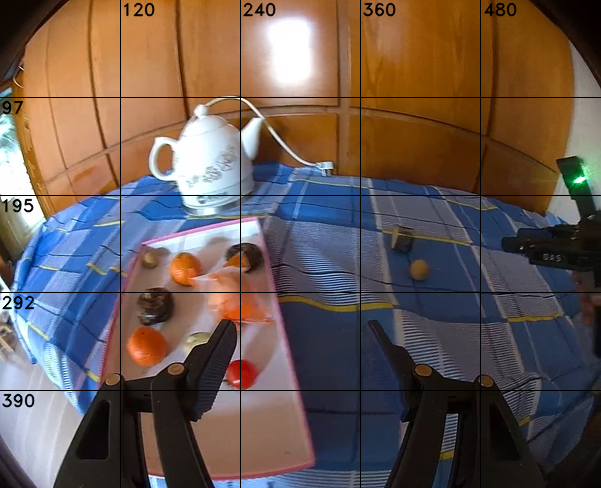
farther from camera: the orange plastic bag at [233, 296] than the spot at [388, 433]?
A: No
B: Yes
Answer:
B
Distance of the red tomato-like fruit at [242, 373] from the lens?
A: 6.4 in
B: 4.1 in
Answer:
A
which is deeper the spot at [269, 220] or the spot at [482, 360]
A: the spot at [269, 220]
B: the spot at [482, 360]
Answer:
A
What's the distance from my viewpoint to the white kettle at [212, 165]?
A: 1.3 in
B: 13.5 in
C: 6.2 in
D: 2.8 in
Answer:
B
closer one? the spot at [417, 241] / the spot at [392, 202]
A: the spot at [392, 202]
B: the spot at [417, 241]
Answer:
B
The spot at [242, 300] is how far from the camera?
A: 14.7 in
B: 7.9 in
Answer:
B
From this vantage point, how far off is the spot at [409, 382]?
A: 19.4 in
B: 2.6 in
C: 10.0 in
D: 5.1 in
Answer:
B
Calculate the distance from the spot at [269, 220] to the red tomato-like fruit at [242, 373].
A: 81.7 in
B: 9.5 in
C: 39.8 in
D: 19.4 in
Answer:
B
